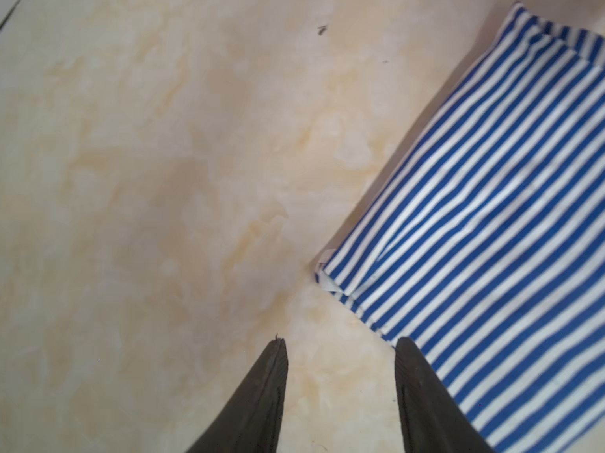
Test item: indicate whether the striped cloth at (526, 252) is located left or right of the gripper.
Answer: Hmm, right.
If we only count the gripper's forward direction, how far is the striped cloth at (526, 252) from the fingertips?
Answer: Close to 8.3 cm.
